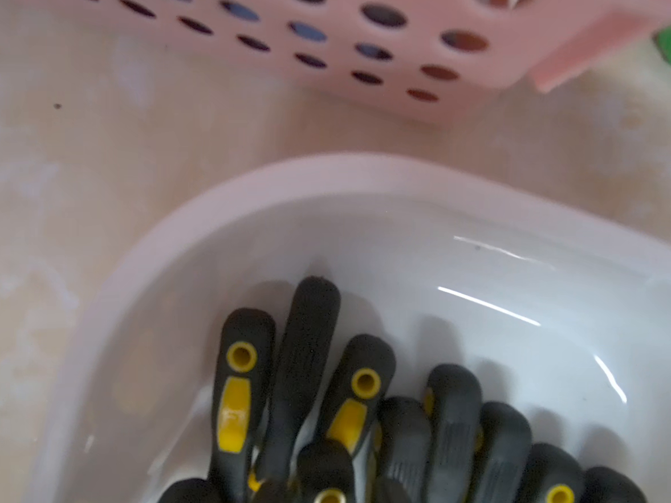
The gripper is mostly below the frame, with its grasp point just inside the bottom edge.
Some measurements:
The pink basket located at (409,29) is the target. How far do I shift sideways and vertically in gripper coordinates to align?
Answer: 1.5 cm to the right and 9.5 cm up
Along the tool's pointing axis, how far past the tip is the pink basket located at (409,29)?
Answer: 1.7 cm
